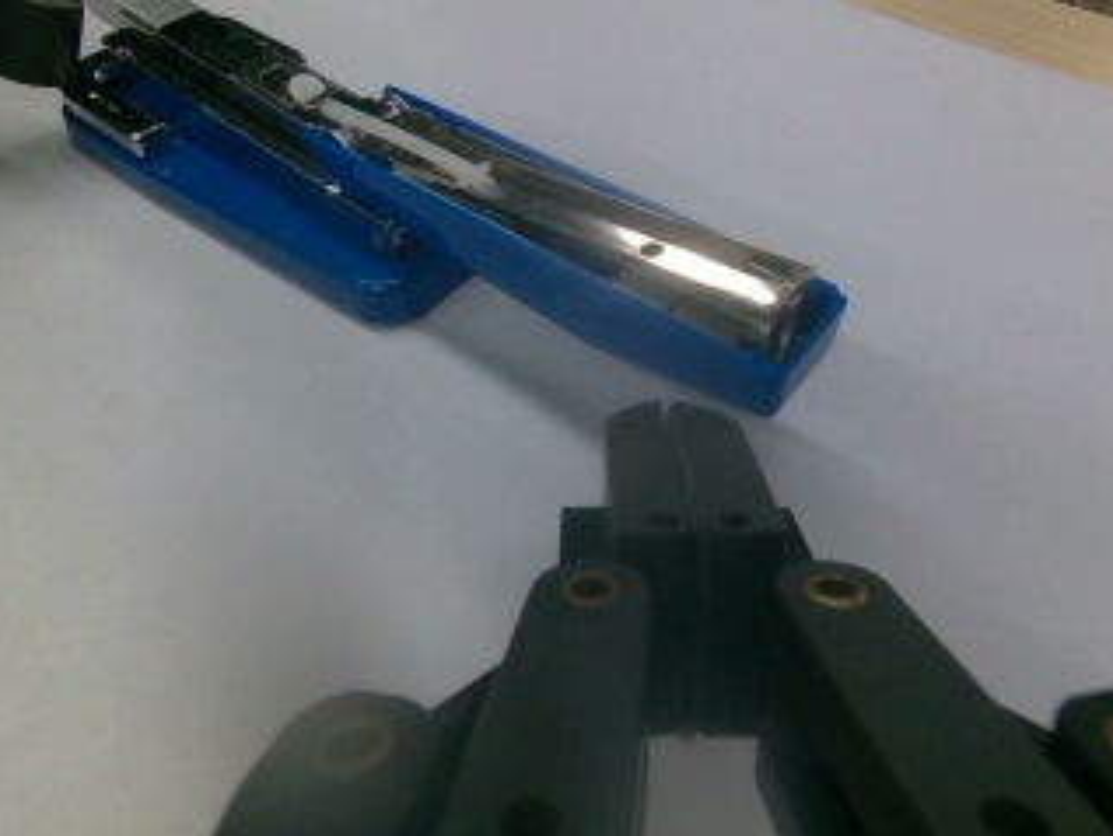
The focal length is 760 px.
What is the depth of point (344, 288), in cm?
16.5
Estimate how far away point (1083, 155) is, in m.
0.208
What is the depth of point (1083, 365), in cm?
16.2
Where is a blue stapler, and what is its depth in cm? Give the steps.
Pixel: (372, 194)
Edges: (396, 323), (481, 128)
Apparent size = √((481 - 396)² + (323 - 128)²) = 213 px
Physical size ≈ 4.5 cm
Distance = focal length × physical size / apparent size = 760 × 4.5 / 213 = 16.1 cm
